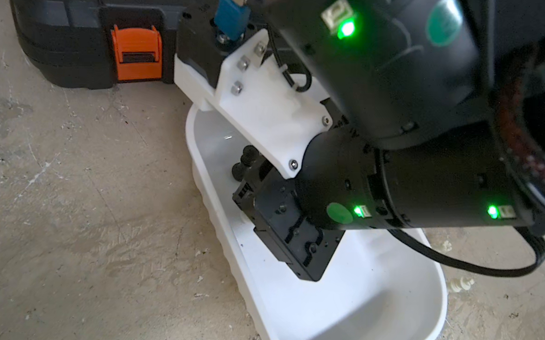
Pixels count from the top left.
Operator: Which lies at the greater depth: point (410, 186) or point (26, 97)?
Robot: point (26, 97)
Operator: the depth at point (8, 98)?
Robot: 27.5 centimeters
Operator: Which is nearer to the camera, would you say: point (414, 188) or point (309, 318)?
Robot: point (414, 188)
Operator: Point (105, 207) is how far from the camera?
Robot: 25.8 centimeters
